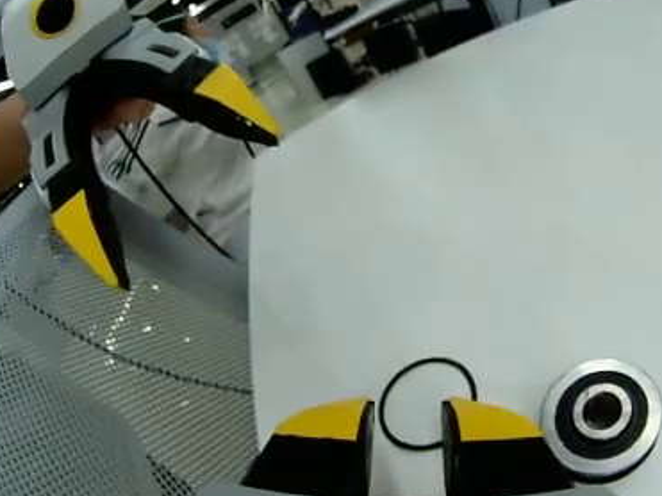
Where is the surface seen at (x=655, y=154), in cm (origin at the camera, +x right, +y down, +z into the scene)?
(19.4, -5.4, 16.1)

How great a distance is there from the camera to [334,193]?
326 millimetres

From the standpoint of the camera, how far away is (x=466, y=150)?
0.270 meters

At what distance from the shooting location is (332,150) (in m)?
0.408

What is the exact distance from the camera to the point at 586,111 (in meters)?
0.227

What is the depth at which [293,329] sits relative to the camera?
0.736 ft

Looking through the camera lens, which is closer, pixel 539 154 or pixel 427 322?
pixel 427 322

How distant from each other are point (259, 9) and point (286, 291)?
4456 mm

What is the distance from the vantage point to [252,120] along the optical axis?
14.8 cm

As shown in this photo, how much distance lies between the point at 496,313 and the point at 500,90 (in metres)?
0.266

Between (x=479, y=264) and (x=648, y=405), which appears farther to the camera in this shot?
(x=479, y=264)

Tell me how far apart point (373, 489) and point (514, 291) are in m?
0.109

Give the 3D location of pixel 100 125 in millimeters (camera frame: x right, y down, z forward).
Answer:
(-158, -74, 209)

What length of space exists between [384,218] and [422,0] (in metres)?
0.496

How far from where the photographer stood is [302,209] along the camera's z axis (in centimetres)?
33.5

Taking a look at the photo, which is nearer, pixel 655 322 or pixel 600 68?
pixel 655 322

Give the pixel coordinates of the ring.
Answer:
(425,404)

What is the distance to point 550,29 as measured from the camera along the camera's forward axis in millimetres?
402
